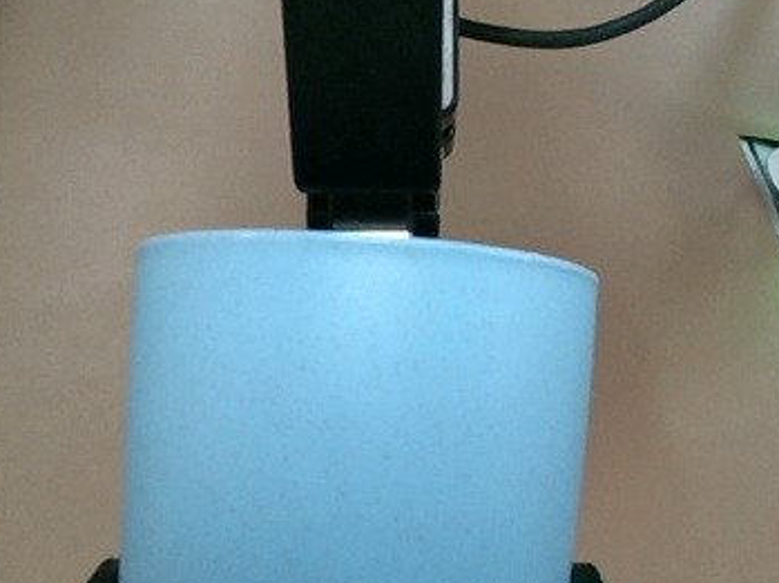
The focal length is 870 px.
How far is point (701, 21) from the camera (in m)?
1.17
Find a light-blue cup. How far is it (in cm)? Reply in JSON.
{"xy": [360, 407], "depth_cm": 11.2}
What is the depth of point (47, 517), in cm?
50.2
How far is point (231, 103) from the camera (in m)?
0.79
